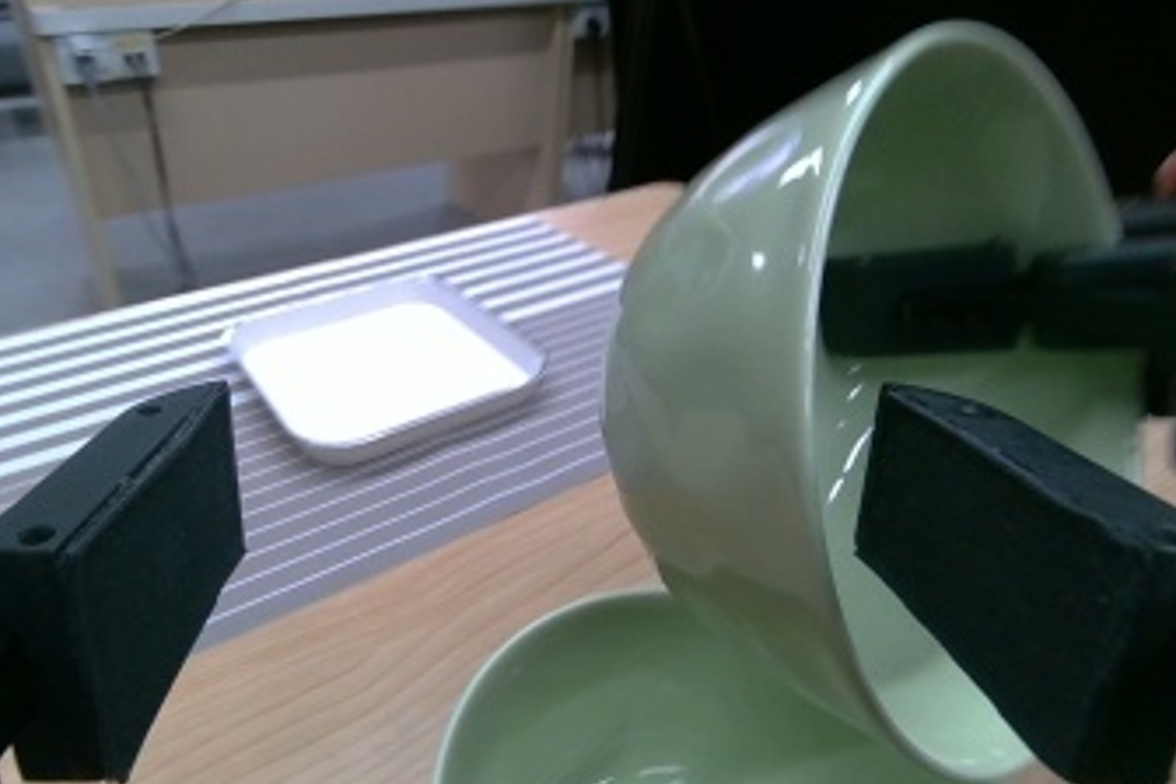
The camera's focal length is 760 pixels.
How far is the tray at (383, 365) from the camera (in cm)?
43.7
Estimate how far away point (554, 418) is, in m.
0.409
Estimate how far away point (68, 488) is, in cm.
6.7
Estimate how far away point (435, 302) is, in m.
0.507
